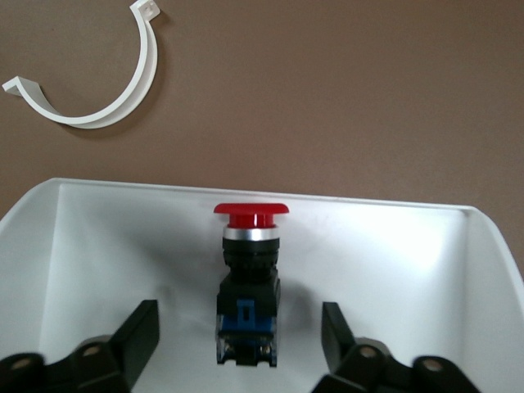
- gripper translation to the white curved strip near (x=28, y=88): left: 25.3 cm / up: 16.0 cm / forward: 21.3 cm
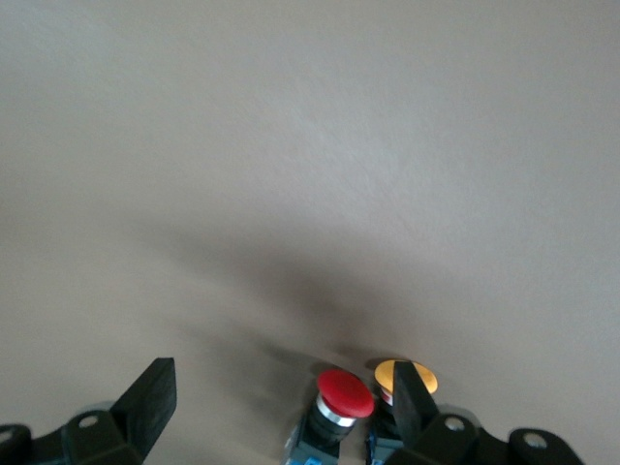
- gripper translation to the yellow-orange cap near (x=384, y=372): right: 5.7 cm / down: 3.7 cm / forward: 7.0 cm
